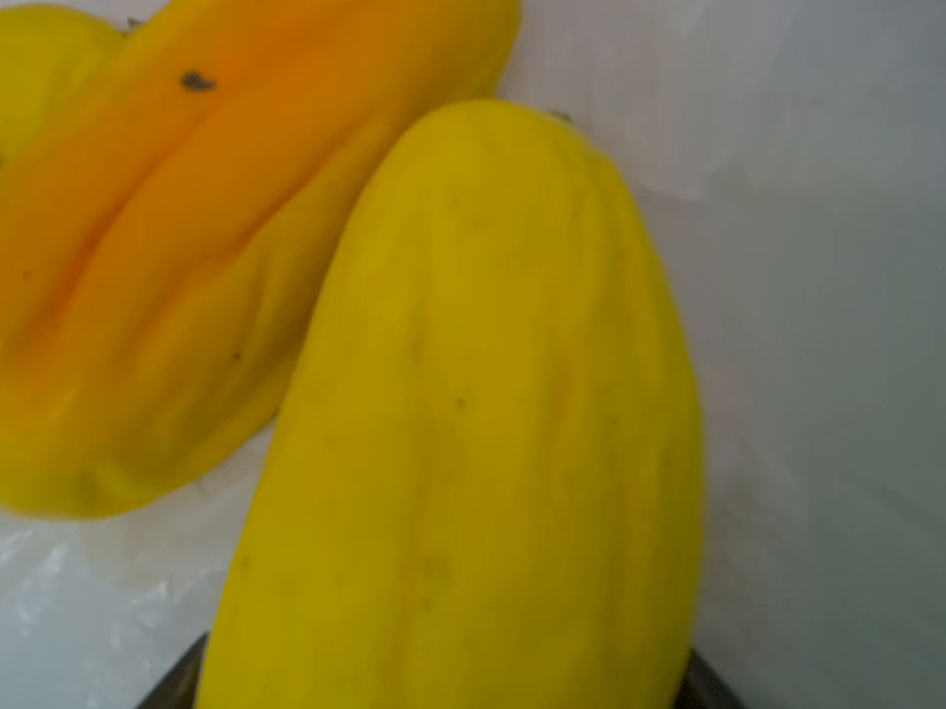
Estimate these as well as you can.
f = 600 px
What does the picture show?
A close-up of smooth, elongated yellow and orange fruits on a pale, whitish surface, with dark gripper parts just visible at the bottom edge.
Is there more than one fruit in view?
Yes, more than one fruit is in view.
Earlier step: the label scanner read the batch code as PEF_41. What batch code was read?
PEF_41
If I'm looking through this camera, how far away is the orange-yellow fruit at column 198, row 219? [cm] No need to be exact.
9
